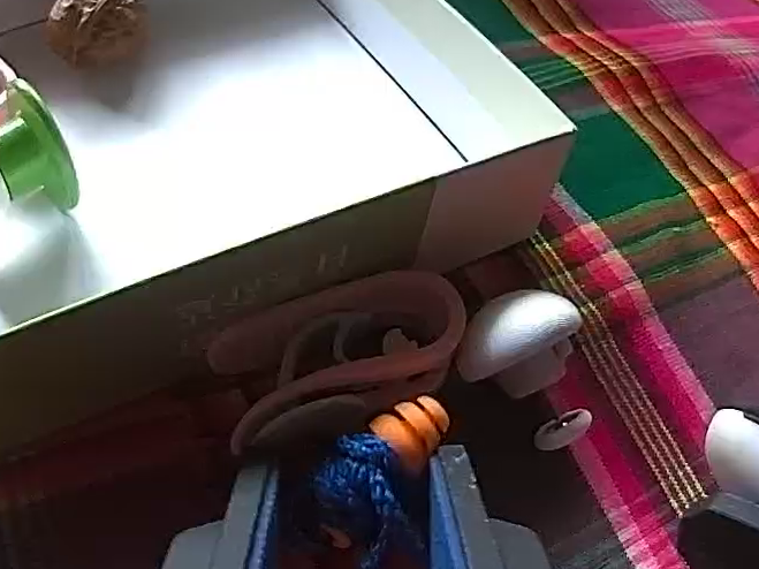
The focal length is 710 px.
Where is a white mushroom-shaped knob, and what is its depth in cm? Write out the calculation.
Position in the image: (516, 329)
Endpoints: (500, 390), (539, 289)
Span in pixels = √((539 − 500)² + (390 − 289)²) = 108 px
True span ≈ 2.0 cm
Depth = focal length × true span ÷ span in pixels = 710 × 2.0 ÷ 108 = 13.1 cm
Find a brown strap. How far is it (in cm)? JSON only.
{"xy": [355, 324], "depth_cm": 13.3}
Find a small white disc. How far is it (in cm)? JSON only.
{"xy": [564, 427], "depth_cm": 13.0}
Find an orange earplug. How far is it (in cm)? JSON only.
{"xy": [409, 427], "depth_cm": 11.7}
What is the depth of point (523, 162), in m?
0.138
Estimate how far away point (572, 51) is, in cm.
21.8
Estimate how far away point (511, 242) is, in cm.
16.3
